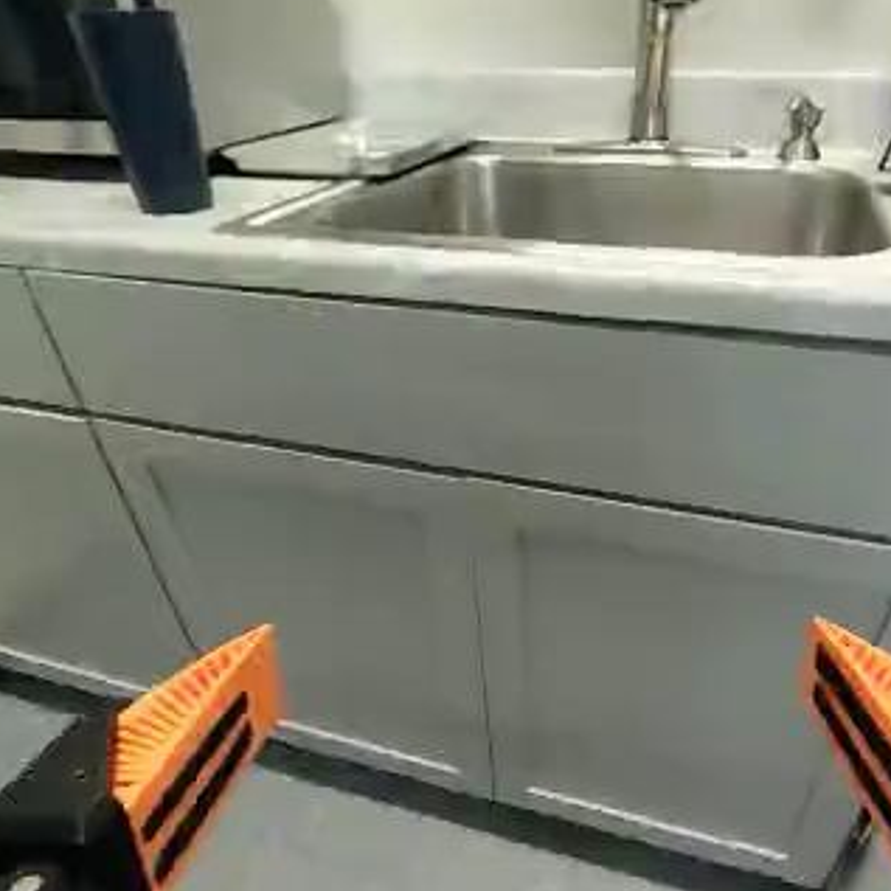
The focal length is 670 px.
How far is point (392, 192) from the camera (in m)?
0.79
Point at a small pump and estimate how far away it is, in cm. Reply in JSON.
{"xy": [802, 130], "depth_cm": 83.5}
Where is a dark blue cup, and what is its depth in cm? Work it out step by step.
Location: (144, 105)
Edge pixels: (104, 119), (193, 94)
Apparent size = √((193 - 104)² + (119 - 94)²) = 92 px
True size ≈ 8.3 cm
Depth = focal length × true size / apparent size = 670 × 8.3 / 92 = 60.4 cm
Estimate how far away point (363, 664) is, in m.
0.89
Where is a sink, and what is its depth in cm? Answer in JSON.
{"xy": [594, 209], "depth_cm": 91.7}
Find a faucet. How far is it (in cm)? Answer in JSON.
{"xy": [664, 32], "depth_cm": 81.3}
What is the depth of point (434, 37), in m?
1.00
